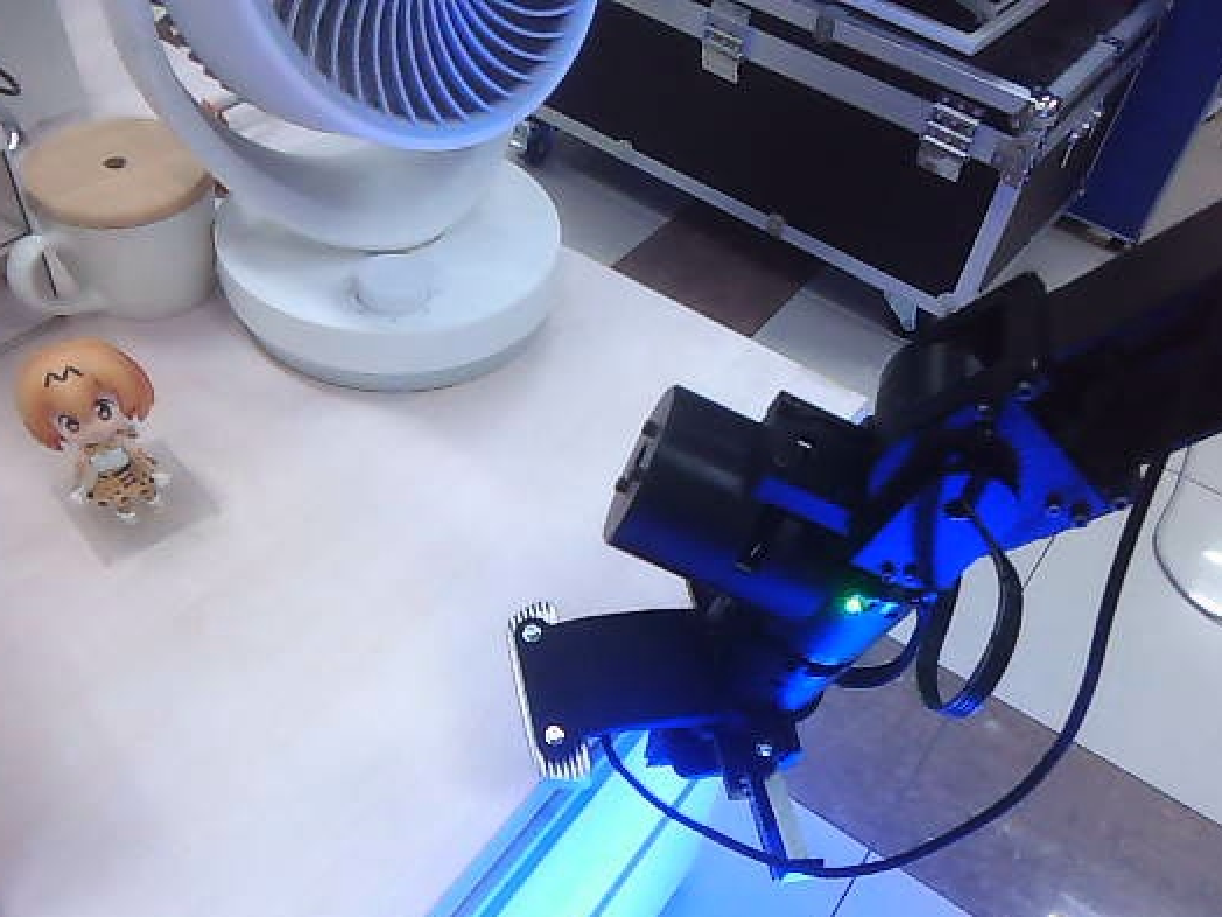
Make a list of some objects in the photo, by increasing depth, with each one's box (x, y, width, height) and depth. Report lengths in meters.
orange-haired anime figurine: [16, 338, 154, 185]; 0.482 m
white mug: [7, 191, 208, 129]; 0.616 m
white desk fan: [105, 0, 490, 390]; 0.619 m

